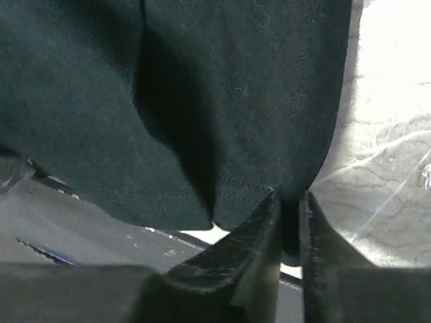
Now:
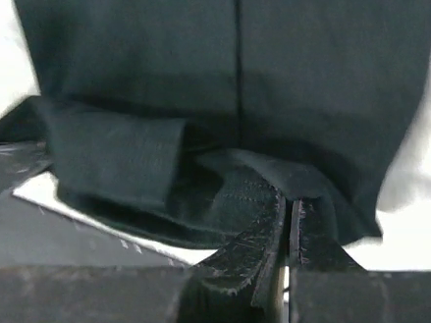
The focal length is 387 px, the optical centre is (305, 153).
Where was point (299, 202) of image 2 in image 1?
on the gripper
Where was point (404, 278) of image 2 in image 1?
on the gripper
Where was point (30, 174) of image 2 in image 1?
moved
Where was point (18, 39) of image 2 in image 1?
out of view
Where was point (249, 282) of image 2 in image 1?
on the gripper
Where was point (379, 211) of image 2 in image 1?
[348, 125]
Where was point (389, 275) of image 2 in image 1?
on the gripper
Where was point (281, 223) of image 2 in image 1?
on the gripper
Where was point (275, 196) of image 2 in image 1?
on the gripper
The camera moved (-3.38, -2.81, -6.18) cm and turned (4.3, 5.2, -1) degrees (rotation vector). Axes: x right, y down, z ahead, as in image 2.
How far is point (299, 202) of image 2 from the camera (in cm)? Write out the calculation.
Same point in image 1: it moves with the camera, so can't triangulate
Depth by eye ≈ 13.0 cm
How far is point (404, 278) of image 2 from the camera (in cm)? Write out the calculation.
Same point in image 1: it moves with the camera, so can't triangulate
Depth by eye ≈ 3.3 cm
